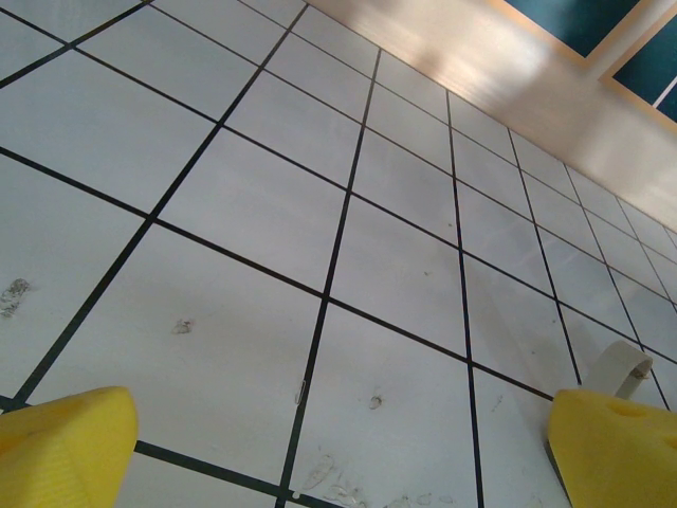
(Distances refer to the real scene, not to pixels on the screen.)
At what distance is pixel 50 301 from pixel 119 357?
1.40 inches

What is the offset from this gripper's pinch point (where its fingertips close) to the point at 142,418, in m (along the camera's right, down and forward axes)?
(-0.074, 0.026, 0.061)

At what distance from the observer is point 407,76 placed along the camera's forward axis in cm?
49.6

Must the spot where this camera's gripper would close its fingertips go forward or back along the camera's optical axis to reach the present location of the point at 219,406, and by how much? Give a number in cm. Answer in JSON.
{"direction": "forward", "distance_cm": 7.7}

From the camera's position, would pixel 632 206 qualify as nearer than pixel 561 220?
No

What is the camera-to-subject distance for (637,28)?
0.465 meters

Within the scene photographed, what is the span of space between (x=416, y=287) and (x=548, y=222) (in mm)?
240

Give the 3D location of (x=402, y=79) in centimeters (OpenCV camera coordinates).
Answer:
(7.6, -20.4, 48.3)

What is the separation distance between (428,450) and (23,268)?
0.198m

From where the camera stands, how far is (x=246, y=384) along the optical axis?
0.182 metres

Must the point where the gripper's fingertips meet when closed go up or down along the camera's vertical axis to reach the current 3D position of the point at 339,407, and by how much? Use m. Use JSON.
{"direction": "down", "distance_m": 0.037}

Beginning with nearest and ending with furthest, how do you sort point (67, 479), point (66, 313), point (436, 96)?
1. point (67, 479)
2. point (66, 313)
3. point (436, 96)

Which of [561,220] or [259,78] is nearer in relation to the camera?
[259,78]

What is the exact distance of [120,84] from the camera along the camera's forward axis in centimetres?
25.8

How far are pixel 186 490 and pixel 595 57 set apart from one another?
0.590 metres

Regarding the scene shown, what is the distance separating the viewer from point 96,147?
0.723ft

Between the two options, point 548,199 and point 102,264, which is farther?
point 548,199

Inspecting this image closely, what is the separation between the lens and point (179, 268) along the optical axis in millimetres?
201

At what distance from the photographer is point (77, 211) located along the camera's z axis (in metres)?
0.194

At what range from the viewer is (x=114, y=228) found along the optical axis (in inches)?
7.78

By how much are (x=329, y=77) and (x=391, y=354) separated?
0.283 m

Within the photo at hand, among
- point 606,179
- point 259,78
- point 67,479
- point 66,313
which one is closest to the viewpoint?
point 67,479

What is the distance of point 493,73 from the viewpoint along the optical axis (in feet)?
1.698

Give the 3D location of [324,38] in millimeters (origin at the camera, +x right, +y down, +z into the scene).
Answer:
(-13, -235, 450)

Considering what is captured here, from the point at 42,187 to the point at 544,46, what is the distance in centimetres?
52.9

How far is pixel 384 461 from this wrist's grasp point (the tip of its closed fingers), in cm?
11.5

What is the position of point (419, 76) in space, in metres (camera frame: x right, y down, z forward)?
(0.102, -0.221, 0.513)
